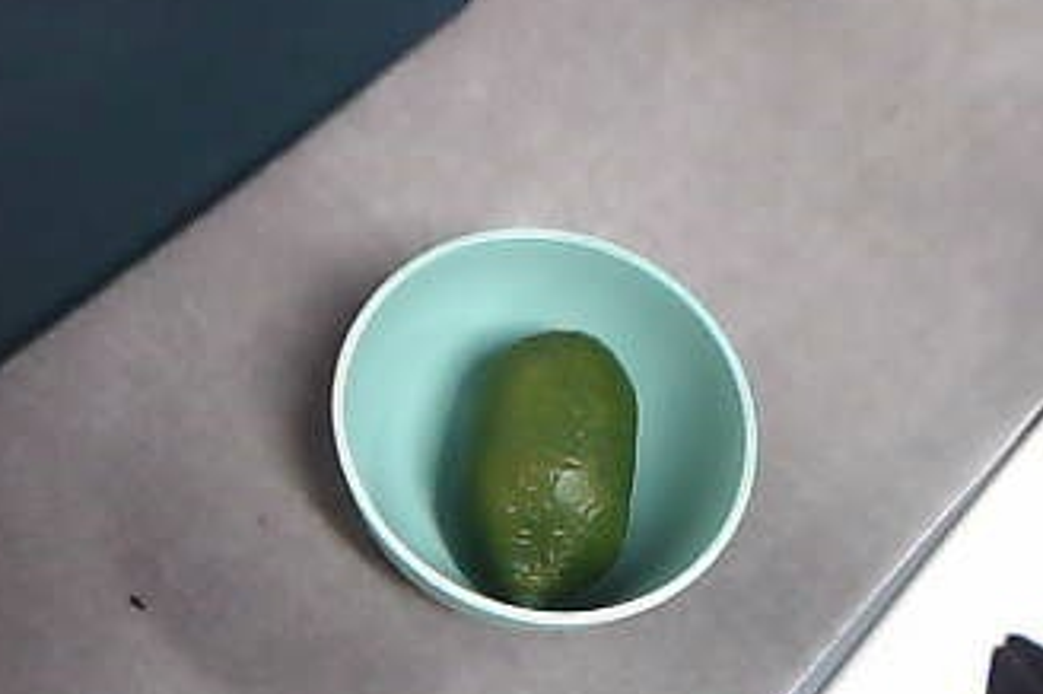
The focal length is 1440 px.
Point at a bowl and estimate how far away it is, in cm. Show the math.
Pixel: (469, 294)
Endpoints: (543, 230), (543, 625)
Size in the image = 625 - 230 = 395 px
Actual size ~ 11.7 cm
Depth = focal length * actual size / size in the image = 1440 * 11.7 / 395 = 42.7 cm
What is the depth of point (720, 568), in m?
0.45
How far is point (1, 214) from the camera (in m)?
0.46
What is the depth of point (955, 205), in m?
0.52
